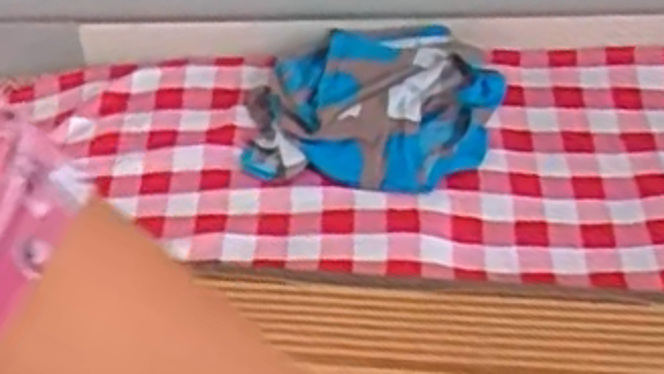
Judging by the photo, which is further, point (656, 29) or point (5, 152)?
point (656, 29)

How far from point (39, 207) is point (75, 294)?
0.089ft

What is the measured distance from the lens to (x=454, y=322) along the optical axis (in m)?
0.799

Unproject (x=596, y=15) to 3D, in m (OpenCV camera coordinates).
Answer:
(0.219, -0.143, 0.969)

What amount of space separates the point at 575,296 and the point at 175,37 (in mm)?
428

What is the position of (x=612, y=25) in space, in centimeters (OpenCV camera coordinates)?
(23.4, -13.5, 97.5)

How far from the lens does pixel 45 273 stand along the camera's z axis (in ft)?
1.073

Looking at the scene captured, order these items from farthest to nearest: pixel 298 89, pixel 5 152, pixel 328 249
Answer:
pixel 298 89, pixel 328 249, pixel 5 152

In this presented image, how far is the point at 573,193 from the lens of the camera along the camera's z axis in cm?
89.6

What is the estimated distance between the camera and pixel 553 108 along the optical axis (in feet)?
3.136

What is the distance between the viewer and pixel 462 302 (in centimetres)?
80.4

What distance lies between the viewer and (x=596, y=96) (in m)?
0.964

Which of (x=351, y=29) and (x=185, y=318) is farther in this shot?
(x=351, y=29)

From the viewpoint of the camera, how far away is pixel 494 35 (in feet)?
3.271

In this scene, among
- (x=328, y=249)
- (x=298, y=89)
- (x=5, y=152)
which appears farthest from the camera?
(x=298, y=89)

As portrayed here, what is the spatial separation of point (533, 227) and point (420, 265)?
0.096m

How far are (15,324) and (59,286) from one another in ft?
0.054

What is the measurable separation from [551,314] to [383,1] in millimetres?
319

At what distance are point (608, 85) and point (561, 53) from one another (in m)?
0.051

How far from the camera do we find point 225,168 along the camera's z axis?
3.029 ft

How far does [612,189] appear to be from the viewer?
0.898 metres

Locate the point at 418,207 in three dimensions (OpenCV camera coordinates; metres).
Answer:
(0.064, 0.015, 0.871)

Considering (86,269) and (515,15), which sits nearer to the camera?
(86,269)
